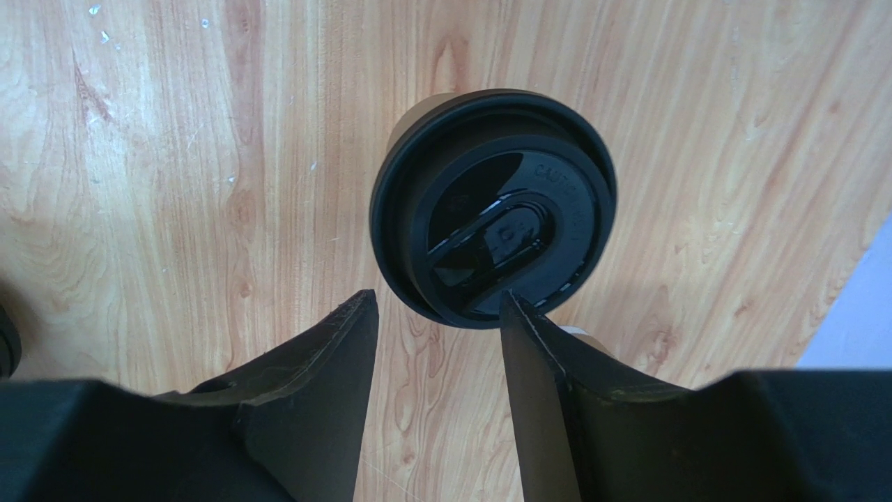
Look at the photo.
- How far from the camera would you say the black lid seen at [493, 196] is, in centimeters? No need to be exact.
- 14 cm
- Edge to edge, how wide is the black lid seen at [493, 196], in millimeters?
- 84 mm
